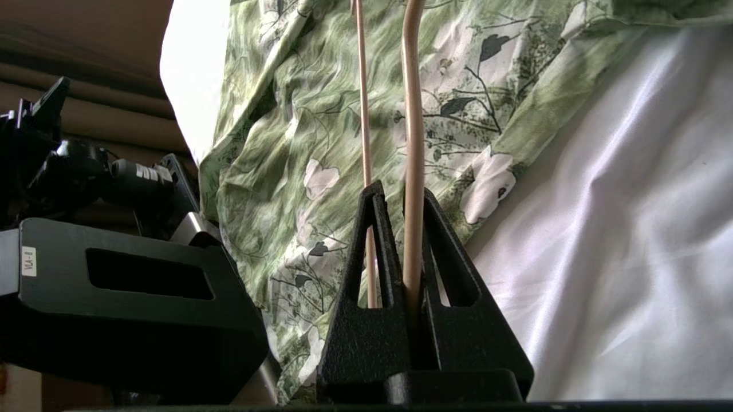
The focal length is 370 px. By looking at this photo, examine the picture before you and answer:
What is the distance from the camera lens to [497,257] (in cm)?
23.4

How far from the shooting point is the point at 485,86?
0.251 m

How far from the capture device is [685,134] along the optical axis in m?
0.174

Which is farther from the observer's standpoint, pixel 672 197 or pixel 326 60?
pixel 326 60

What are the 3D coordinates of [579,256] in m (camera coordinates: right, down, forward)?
(0.115, 0.027, 0.200)

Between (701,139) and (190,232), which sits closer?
(701,139)

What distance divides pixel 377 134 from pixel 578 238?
176 mm

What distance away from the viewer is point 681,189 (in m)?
0.173

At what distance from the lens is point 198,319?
42.6cm

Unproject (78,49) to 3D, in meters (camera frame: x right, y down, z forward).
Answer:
(-0.993, -0.539, 1.248)

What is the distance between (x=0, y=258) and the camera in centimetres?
33.1

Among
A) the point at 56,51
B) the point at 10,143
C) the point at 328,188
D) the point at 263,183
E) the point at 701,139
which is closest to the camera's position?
the point at 701,139

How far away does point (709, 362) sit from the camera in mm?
160

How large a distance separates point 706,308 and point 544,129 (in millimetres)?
116

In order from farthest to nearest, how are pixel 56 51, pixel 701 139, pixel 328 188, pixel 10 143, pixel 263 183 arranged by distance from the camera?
pixel 56 51 → pixel 10 143 → pixel 263 183 → pixel 328 188 → pixel 701 139

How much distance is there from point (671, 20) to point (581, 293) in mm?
141

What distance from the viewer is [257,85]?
441mm

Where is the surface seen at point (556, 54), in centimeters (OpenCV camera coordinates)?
(11.0, -9.0, 21.6)

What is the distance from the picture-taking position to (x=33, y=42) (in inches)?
46.02

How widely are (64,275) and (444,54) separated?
400 millimetres

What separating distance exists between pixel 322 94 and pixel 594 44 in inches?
9.47

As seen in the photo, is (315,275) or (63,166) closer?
(315,275)

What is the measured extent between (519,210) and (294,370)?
0.248 meters
